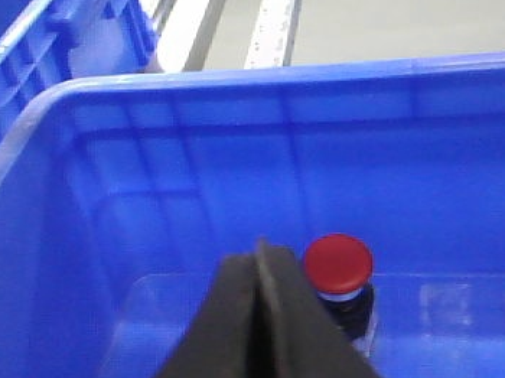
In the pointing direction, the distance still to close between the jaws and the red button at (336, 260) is 23.3 centimetres.
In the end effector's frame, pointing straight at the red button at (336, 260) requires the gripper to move down.
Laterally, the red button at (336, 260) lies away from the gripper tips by 4.5 centimetres to the right.
